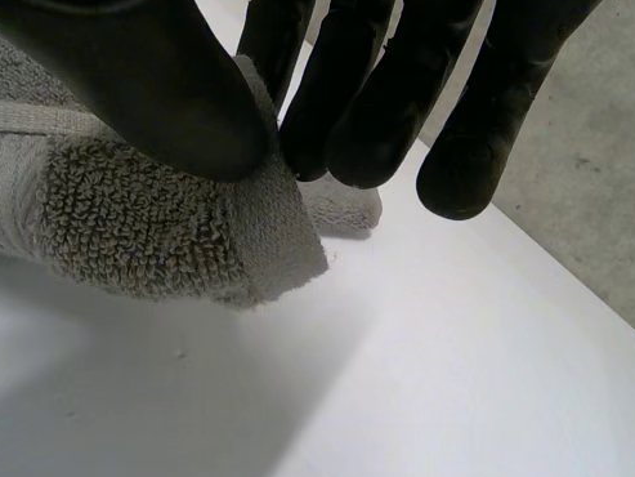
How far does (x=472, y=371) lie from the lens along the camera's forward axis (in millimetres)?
292

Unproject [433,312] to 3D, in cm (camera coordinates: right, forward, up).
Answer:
(7.0, 31.4, -4.5)

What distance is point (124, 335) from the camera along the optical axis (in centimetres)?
16.8

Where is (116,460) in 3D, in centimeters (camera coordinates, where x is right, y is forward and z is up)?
(-5.5, 13.7, -6.0)

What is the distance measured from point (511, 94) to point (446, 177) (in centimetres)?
2.4

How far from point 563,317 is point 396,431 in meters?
0.323

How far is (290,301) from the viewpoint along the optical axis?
237mm

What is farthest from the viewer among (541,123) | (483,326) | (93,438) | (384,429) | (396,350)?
(541,123)

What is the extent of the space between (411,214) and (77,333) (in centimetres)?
30.8

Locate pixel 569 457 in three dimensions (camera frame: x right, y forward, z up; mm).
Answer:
(142, 294, -123)

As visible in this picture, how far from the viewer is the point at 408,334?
0.912ft

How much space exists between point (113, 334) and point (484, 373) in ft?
0.711

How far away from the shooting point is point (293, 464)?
17.3cm

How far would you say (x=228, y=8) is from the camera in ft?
1.892

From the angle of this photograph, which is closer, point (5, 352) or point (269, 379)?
point (5, 352)

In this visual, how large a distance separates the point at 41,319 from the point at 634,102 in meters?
0.632

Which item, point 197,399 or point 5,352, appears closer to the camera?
point 5,352

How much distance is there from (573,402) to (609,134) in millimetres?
370

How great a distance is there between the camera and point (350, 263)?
0.966 ft

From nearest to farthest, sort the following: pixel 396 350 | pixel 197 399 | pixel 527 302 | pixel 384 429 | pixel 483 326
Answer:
1. pixel 197 399
2. pixel 384 429
3. pixel 396 350
4. pixel 483 326
5. pixel 527 302

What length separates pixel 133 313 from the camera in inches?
6.96

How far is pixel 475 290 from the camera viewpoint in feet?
1.260

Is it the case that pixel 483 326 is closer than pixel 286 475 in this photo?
No
